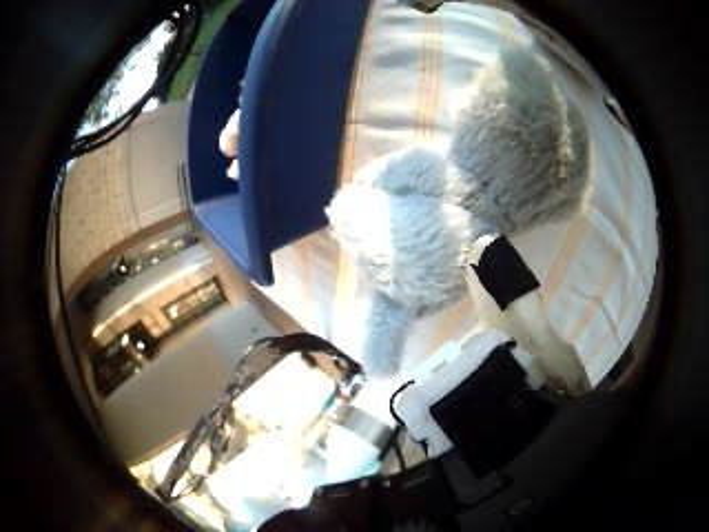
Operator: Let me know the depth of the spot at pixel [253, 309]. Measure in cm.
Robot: 368.2 centimetres
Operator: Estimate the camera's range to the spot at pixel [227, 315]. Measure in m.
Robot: 3.396 metres
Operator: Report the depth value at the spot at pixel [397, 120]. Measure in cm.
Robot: 9.5 centimetres
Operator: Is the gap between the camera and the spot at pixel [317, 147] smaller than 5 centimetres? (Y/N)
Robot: N
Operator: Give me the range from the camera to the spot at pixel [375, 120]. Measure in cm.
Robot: 10.3 centimetres
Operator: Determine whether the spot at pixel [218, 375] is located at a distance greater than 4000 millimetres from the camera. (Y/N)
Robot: N
